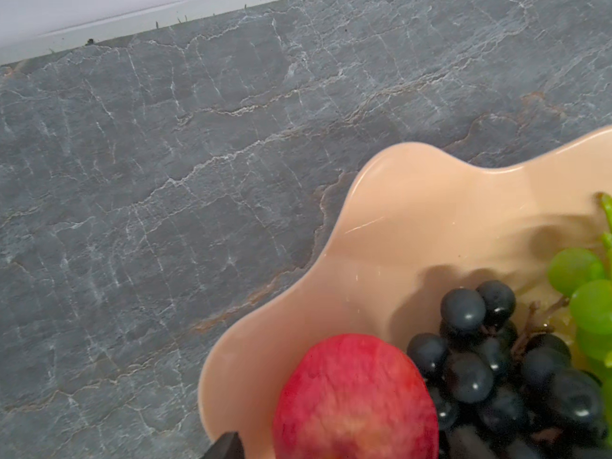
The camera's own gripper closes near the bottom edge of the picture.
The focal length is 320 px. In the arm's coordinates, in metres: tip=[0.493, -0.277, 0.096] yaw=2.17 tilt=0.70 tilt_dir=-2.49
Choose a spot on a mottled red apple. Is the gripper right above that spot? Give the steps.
Mottled red apple: at (355, 433)
Going straight down, the gripper lands at: (336, 455)
Gap right in the image ≈ 0.005 m
Gap up in the image ≈ 0.006 m
Image right, in the arm's axes = (cos(yaw), sin(yaw)) = (cos(2.17), sin(2.17)) = (-0.564, 0.826)
Image up, in the arm's axes = (-sin(yaw), cos(yaw)) = (-0.826, -0.564)
Move = gap right × image right + gap up × image up = 0.005 × (-0.564, 0.826) + 0.006 × (-0.826, -0.564) = (-0.008, 0.001) m
Target = tip + move = (0.493, -0.277) + (-0.008, 0.001) = (0.485, -0.276) m
Length of the move = √((-0.008)² + 0.001²) = 0.008 m
Lined up (within 0.02 m)? 0.008 < 0.02, so yes
